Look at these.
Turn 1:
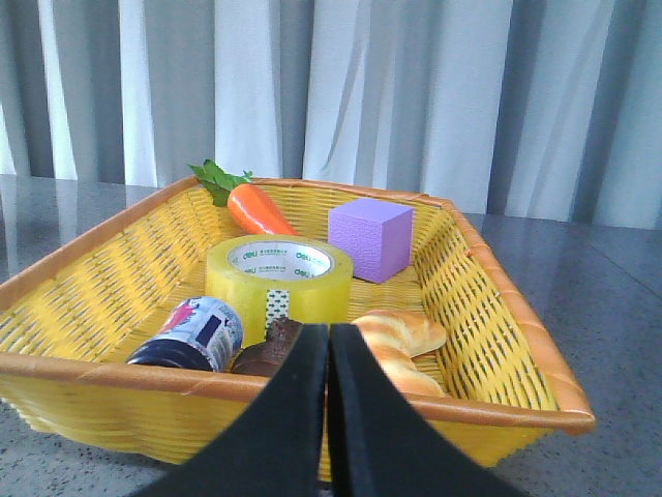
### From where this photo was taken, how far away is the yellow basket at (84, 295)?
32.3 centimeters

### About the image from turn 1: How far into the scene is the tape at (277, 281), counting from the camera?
33.8 centimeters

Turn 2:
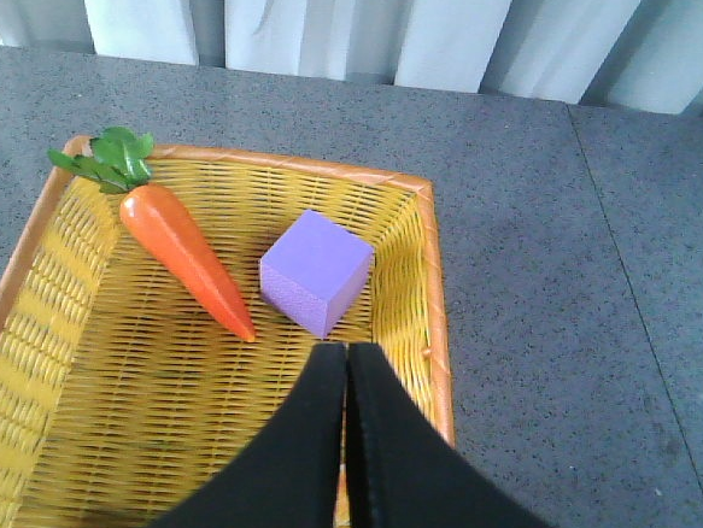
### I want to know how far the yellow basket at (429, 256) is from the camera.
44.5 centimeters

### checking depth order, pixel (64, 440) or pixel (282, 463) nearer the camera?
pixel (282, 463)

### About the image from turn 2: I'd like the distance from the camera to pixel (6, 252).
46.9 centimeters

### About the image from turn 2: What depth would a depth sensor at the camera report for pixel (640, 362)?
50.2 centimeters

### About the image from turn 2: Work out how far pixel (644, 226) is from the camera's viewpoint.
58.7 centimeters

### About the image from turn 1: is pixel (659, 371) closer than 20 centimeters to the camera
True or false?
false

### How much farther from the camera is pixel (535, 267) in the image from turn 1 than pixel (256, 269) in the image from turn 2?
8.9 centimeters

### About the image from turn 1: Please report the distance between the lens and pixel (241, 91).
71.2 centimeters

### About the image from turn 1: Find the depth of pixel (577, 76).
67.6 centimeters

